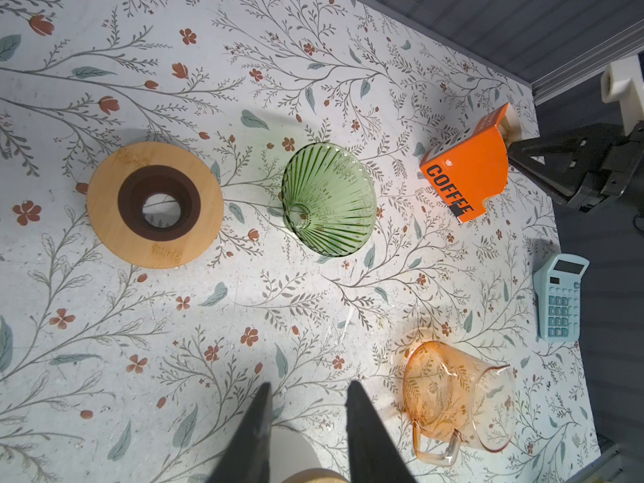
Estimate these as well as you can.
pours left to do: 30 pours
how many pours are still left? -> there are 30 pours left.
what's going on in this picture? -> a patterned table seen from above holds a green ribbed glass piece, a wooden ring with a dark center, an amber glass mug, an orange coffee box and a light blue calculator, with robot grippers reaching in.
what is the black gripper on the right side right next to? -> the orange box
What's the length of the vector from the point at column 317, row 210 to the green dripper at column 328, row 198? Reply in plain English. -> Close to 1.9 centimetres.
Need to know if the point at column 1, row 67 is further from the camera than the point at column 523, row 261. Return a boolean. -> False
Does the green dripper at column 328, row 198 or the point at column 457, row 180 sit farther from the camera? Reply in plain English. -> That's the point at column 457, row 180.
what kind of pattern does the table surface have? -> it has small reddish flowers and thin leafy sprigs on a pale background.
